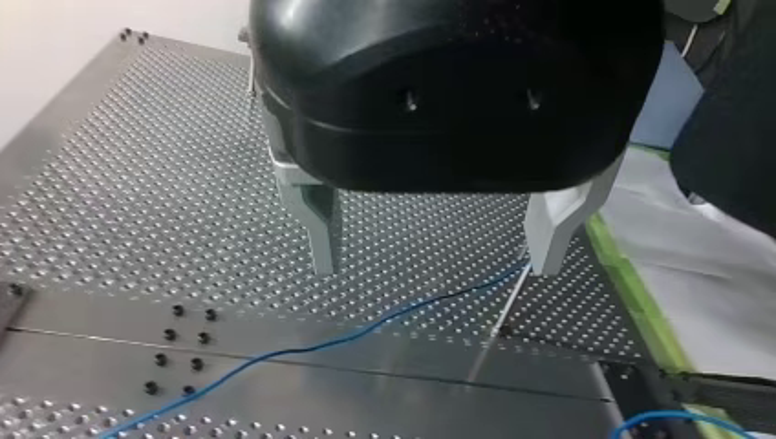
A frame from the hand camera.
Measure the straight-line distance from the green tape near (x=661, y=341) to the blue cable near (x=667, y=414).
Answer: 124 mm
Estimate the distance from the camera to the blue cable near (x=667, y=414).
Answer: 582 mm
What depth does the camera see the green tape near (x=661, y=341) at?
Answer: 683 mm
